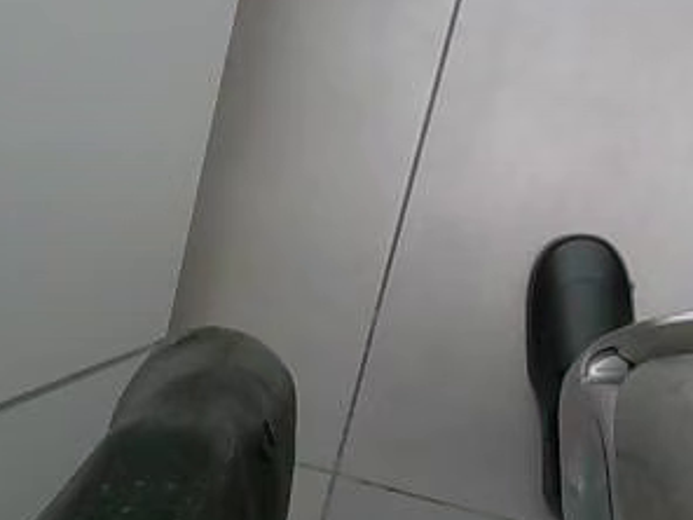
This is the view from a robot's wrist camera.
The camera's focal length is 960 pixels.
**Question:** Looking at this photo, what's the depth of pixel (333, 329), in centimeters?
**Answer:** 64.8

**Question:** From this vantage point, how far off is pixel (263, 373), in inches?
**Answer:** 3.8

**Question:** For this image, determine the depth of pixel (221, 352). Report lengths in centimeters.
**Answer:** 9.6

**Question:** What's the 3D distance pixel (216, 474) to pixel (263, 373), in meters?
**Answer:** 0.023

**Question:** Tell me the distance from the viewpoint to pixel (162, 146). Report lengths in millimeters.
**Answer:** 505

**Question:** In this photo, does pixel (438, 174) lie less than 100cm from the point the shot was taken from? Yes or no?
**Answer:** Yes

